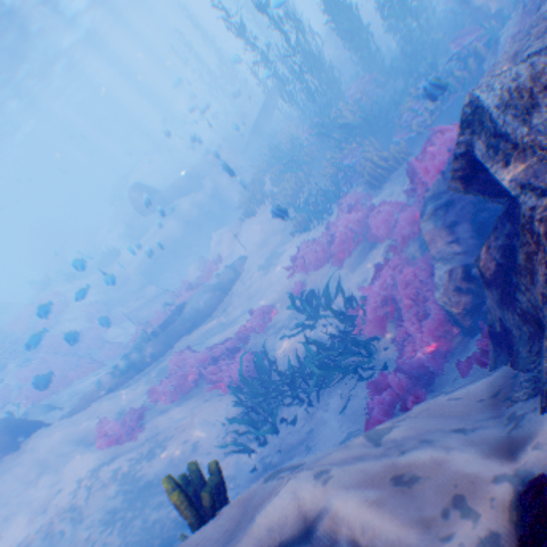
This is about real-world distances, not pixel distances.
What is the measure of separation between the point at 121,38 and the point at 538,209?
68837mm

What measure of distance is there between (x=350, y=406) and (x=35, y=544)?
802cm

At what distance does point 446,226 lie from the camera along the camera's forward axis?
8317 millimetres

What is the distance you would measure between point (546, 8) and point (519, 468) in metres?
5.37

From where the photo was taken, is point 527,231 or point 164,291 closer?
point 527,231

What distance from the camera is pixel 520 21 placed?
11.4m

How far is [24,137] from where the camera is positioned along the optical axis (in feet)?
213

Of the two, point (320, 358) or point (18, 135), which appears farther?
point (18, 135)

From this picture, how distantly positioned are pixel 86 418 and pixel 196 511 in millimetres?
11399

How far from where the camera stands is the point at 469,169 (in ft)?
17.2

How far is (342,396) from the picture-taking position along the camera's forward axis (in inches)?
376

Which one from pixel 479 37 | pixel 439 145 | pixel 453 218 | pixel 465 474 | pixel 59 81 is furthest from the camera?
pixel 59 81

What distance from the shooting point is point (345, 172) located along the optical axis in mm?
16695

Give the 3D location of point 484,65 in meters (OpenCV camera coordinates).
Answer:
(4.82, -4.56, 12.27)

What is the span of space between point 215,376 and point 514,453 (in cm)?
1014

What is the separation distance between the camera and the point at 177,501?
175 inches

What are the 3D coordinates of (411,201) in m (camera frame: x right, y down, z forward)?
(3.19, -1.56, 11.99)

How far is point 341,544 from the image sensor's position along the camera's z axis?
3.11 meters

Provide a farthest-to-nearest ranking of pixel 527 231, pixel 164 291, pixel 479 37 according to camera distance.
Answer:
pixel 164 291 > pixel 479 37 > pixel 527 231

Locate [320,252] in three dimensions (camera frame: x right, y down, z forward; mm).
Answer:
(1310, -472, 14097)

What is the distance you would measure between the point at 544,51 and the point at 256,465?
796cm

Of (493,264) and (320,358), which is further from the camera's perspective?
(320,358)

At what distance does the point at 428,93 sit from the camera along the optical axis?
10.8 m
